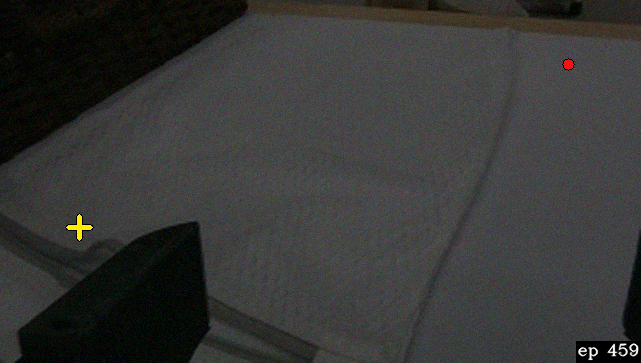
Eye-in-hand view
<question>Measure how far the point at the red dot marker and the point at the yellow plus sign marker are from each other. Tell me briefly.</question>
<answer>Looks like 0.348 m.</answer>
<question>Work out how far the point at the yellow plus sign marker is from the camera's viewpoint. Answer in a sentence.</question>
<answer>The depth is 0.274 m.</answer>
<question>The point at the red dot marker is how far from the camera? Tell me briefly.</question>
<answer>Close to 0.346 m.</answer>
